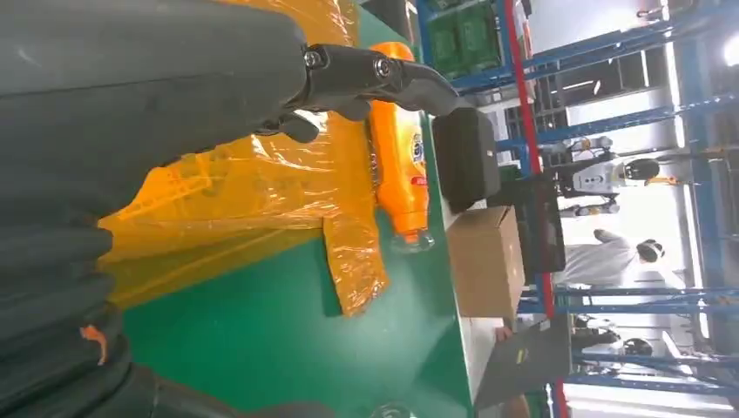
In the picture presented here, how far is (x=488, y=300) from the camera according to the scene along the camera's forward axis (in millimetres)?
793

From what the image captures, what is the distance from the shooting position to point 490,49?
221.8cm

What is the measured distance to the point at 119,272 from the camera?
223 mm

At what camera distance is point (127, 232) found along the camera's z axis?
22.5 centimetres

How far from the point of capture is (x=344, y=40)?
19.83 inches

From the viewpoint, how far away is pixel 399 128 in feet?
1.62

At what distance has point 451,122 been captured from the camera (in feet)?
2.69
